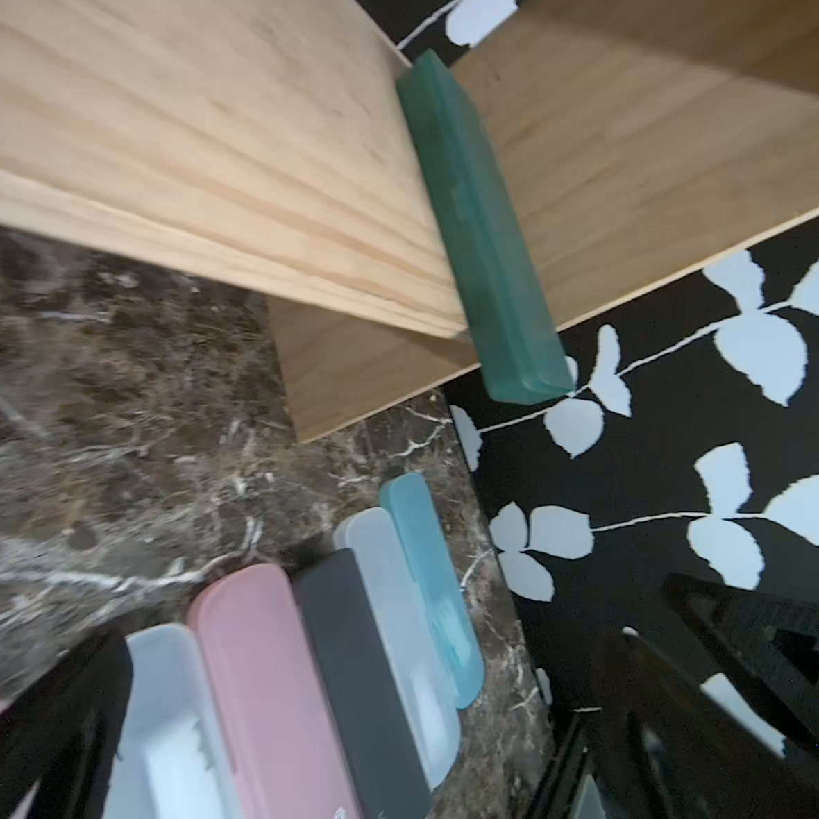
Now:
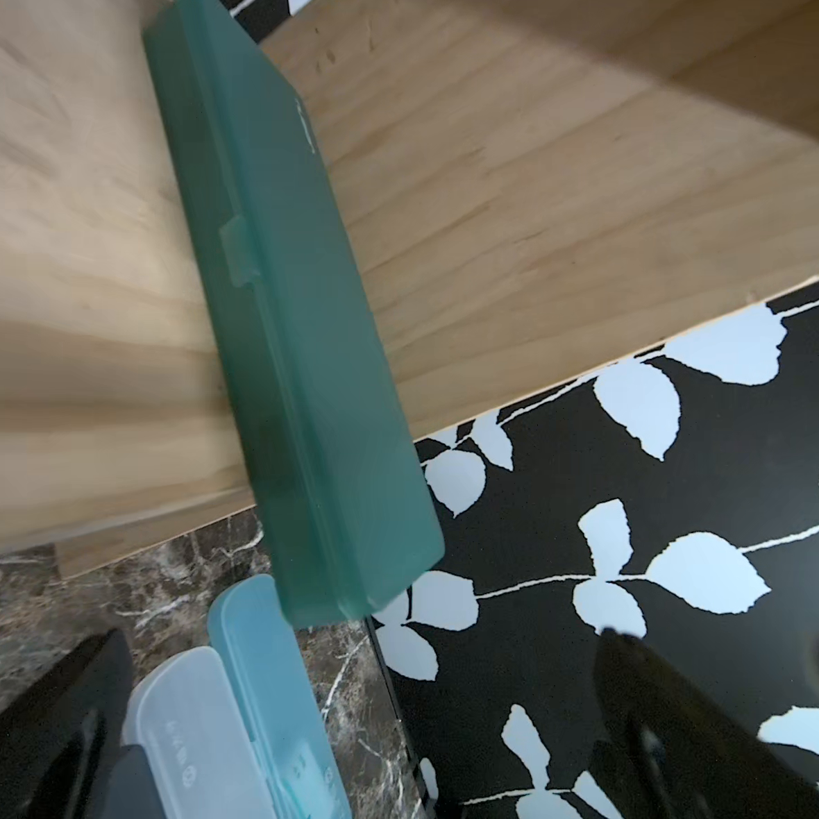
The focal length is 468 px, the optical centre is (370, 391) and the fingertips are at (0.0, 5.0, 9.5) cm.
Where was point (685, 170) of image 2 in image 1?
[751, 132]
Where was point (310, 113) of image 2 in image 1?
[482, 116]
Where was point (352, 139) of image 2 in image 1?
[512, 131]
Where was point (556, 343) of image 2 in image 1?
[655, 255]
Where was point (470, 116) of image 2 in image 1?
[597, 109]
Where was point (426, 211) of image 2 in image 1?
[565, 175]
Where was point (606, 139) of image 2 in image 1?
[695, 116]
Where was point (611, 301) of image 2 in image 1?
[695, 224]
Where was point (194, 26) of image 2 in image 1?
[430, 77]
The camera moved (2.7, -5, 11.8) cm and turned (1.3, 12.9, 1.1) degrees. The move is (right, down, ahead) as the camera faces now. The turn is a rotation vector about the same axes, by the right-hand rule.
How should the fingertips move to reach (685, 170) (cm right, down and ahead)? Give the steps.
Match in image 1: (751, 132)
Lens distortion: small
Without the rotation = (751, 132) rotated by (-1.3, -12.9, -1.1) degrees = (594, 174)
Parallax in x = 594 − 685 = -91 px
Pixels from centre = 594 − 370 = 224 px
Depth = (focal length × move right − pixels from centre × move ahead) / parallax = (468 × 2.7 − 224 × 11.8) / (-91) = (1263.6 − 2643.2) / (-91) = -1379.6 / (-91) = 15.2 cm
Right of the camera ≈ 10.3 cm
Down from the camera ≈ -6.7 cm
Offset = (right, down, depth) − fingertips = (10.3, -6.7, 15.2) − (0.0, 5.0, 9.5) = (10.3, -11.7, 5.7) cm
Between the fingers? no
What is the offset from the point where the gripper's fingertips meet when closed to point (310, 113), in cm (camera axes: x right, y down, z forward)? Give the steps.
Match in image 1: (482, 116)
Lens distortion: small
Without the rotation = (482, 116) rotated by (-1.3, -12.9, -1.1) degrees = (369, 136)
Parallax in x = 369 − 310 = 59 px
Pixels from centre = 369 − 370 = -1 px
Depth = (focal length × move right − pixels from centre × move ahead) / parallax = (468 × 2.7 − (-1) × 11.8) / 59 = (1263.6 − (-11.8)) / 59 = 1275.4 / 59 = 21.6 cm
Right of the camera ≈ -2.8 cm
Down from the camera ≈ -12.1 cm
Offset = (right, down, depth) − fingertips = (-2.8, -12.1, 21.6) − (0.0, 5.0, 9.5) = (-2.8, -17.1, 12.1) cm
Between the fingers? no
